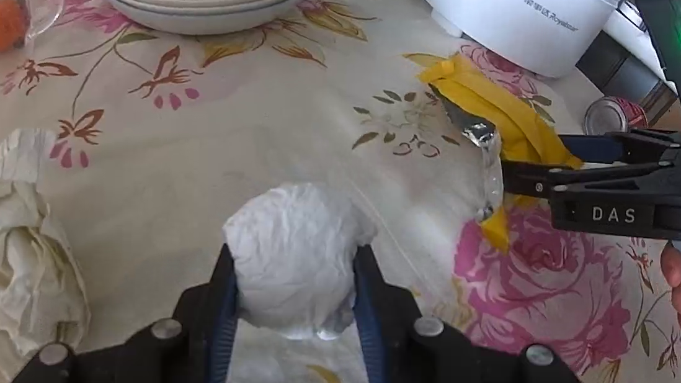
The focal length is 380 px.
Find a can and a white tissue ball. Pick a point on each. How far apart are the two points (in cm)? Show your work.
Can: pixel (609, 113), depth: about 26.5 cm
White tissue ball: pixel (293, 239), depth: about 11.3 cm
Gap in the image plane: about 30.4 cm
Depth gap = 26.5 - 11.3 = 15.2 cm
Distance = sqrt(gap in the image plane^2 + depth gap^2) = sqrt(30.4^2 + 15.2^2) = 34.0 cm
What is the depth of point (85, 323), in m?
0.12
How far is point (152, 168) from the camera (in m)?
0.18
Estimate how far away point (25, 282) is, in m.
0.10
